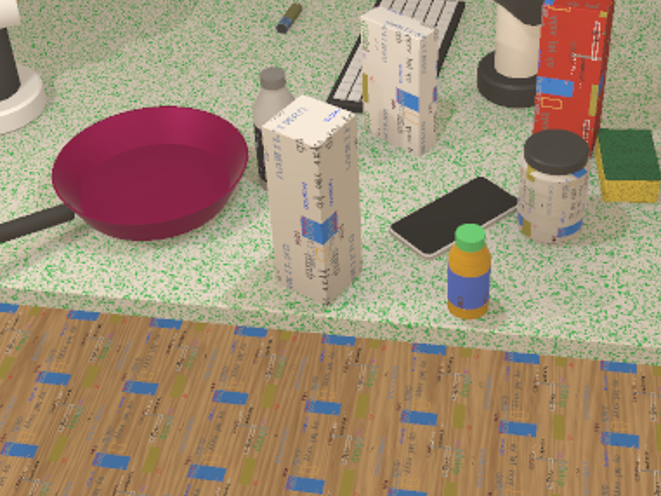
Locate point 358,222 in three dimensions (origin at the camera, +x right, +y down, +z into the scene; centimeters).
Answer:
(3.0, -2.7, 125.6)

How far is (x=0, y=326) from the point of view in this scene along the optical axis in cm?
238.1

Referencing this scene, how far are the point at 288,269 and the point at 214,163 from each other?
10.04 inches

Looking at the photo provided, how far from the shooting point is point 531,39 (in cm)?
148.8

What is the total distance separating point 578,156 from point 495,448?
3.111ft

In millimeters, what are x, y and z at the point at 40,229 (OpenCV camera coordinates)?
(-333, -21, 1331)

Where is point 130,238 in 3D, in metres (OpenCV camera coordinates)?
(-0.233, -0.011, 1.357)

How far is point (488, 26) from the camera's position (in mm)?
1694

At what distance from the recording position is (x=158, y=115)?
58.90 inches

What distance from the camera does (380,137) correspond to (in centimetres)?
149.5

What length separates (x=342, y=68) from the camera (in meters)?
1.60

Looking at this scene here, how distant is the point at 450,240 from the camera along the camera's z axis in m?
1.33

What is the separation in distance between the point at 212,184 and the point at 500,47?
41.6cm

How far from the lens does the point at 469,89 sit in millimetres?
1573

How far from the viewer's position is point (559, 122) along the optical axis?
142.3 cm
